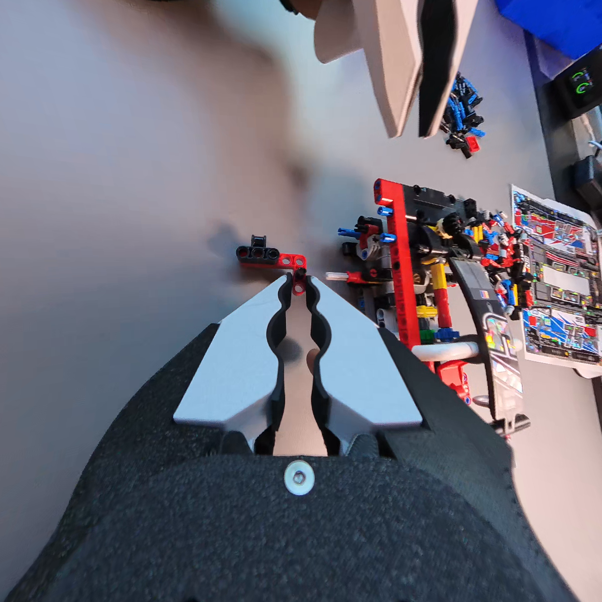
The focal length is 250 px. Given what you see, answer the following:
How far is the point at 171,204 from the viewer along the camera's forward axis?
0.457ft

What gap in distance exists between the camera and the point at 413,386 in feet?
0.238

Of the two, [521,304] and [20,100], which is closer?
[20,100]

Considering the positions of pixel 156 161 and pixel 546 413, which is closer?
pixel 156 161

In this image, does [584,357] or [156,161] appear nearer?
[156,161]

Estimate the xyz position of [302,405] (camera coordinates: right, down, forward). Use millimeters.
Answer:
(1, 63, 151)

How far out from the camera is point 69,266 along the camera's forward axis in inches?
4.58

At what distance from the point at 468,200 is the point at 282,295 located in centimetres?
23.9

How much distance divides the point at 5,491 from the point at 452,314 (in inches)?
11.08

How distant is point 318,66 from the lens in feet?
0.667

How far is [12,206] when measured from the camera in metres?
0.111

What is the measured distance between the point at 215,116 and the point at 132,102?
0.044 metres

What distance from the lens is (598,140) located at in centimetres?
41.7

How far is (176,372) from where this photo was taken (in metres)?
0.076

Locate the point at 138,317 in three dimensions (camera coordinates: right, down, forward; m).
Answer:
(-0.080, 0.008, 0.124)

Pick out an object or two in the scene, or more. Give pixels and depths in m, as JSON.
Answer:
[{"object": "half-built car", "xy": [423, 277], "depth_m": 0.155}, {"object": "grey table", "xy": [114, 163], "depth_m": 0.131}, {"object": "sticker sheet", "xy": [560, 277], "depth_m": 0.305}]

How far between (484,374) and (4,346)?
313 millimetres

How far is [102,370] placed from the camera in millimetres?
115
